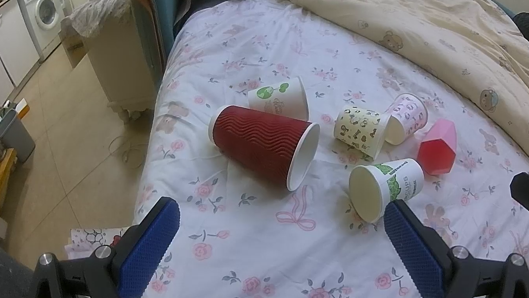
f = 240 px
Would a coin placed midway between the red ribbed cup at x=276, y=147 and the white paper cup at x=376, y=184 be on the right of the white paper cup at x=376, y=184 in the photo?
No

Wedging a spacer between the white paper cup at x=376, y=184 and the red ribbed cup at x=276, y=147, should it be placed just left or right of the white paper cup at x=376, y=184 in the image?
Left

